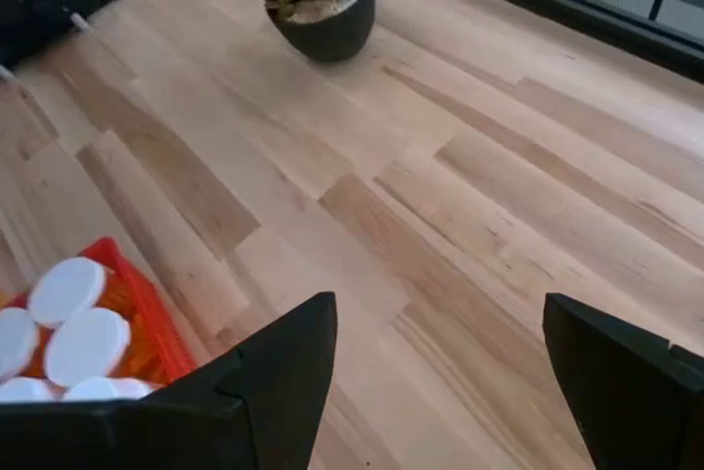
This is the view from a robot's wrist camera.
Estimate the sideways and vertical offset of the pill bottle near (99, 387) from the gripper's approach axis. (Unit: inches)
6.9 inches left, 3.9 inches down
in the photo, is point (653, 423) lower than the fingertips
yes
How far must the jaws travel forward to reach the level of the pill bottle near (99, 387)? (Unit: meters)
0.084 meters
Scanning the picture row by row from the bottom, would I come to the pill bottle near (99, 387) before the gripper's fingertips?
yes
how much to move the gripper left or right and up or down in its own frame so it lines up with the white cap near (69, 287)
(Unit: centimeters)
22.1 centimeters left, 6.7 centimeters down
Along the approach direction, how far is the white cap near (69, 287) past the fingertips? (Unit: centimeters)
13.6 centimeters
